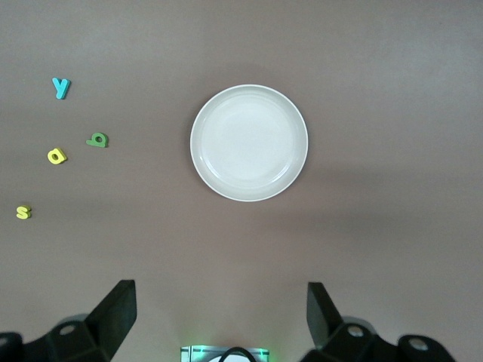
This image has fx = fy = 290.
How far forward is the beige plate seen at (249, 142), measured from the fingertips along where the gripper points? I'd say 14 inches.
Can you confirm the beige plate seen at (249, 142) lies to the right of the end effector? yep
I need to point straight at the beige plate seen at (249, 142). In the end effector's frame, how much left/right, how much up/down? The gripper should go 1 inch to the right and 3 inches up.
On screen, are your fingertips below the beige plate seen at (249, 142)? Yep.
